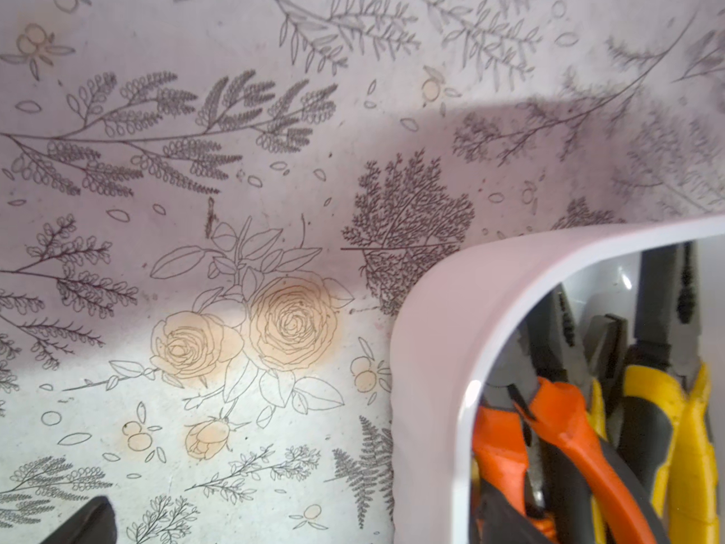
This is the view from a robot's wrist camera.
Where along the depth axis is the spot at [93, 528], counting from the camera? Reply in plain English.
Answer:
It's 72 mm away.
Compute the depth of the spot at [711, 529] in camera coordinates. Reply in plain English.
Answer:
Looks like 185 mm.
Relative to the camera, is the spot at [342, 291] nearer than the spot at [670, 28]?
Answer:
yes
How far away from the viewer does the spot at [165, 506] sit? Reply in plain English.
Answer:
It's about 143 mm away.
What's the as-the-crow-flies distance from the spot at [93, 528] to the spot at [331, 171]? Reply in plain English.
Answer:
123 mm
